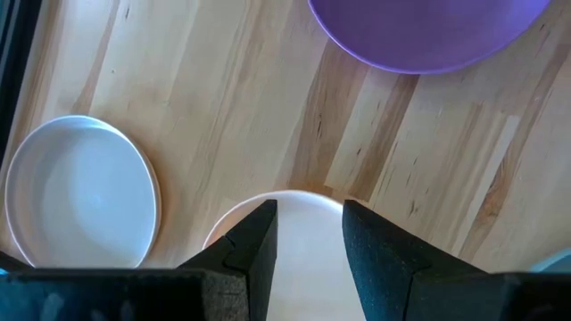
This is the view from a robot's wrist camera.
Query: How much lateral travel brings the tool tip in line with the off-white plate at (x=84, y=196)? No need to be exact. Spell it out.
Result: Nine inches to the left
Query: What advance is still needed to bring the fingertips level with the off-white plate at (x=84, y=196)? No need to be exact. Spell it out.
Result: Eight inches
